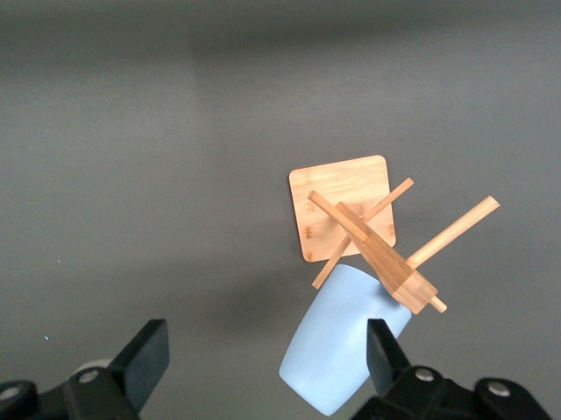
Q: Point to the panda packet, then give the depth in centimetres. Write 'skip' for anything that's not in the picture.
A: skip
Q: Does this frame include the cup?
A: Yes.
